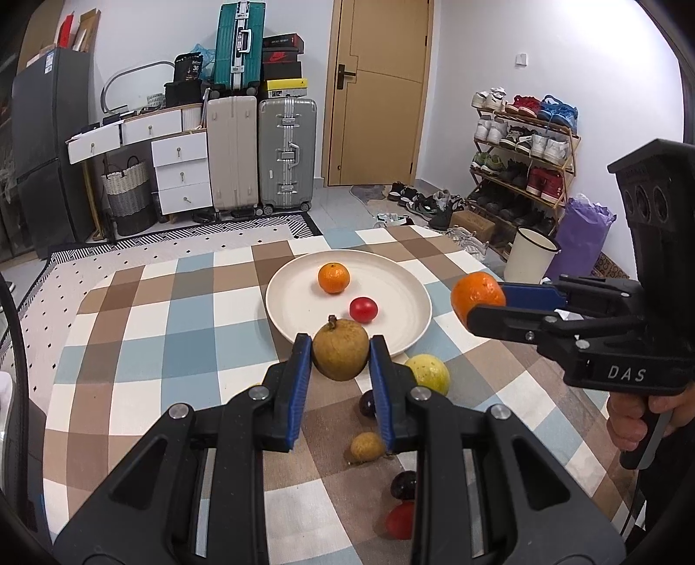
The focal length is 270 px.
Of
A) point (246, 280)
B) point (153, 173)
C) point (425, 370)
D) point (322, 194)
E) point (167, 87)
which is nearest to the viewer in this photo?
point (425, 370)

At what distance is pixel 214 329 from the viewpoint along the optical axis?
0.932ft

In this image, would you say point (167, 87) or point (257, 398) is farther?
point (167, 87)

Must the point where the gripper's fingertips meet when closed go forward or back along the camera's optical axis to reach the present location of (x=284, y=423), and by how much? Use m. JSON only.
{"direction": "back", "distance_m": 0.060}

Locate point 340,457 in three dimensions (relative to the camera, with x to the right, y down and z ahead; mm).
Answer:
(1, 152, 180)

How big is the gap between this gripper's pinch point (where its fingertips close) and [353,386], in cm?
13.6

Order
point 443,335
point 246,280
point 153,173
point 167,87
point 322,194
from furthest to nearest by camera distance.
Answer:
point 322,194 > point 153,173 > point 167,87 > point 246,280 > point 443,335

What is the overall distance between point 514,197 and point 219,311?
1757mm

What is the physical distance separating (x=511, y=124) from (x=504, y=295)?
5.587ft

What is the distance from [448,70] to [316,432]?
2.60 m

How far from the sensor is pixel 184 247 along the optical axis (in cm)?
125.9

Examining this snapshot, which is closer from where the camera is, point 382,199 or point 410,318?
point 410,318

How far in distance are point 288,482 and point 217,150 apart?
1588 millimetres

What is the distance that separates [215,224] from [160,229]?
1.277ft

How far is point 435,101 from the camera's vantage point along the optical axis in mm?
1978

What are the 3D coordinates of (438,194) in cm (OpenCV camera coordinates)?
(75.5, -59.3, 189.3)

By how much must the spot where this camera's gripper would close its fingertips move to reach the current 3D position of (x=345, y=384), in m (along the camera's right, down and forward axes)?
(0.006, 0.075, 0.113)

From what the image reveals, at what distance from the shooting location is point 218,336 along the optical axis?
276 millimetres

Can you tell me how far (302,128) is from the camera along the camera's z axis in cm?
139.8

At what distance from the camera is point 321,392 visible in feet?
0.77

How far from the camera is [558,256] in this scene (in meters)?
1.03

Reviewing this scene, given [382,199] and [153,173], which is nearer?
[153,173]

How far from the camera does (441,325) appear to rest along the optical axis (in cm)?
31.8

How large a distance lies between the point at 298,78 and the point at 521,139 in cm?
136.3

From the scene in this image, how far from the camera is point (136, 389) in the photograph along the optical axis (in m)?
0.20

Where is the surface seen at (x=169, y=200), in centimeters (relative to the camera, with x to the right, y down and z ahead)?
(-104.6, -44.0, 135.6)

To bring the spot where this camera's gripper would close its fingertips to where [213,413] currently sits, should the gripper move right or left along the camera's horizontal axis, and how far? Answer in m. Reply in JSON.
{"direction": "left", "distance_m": 0.041}
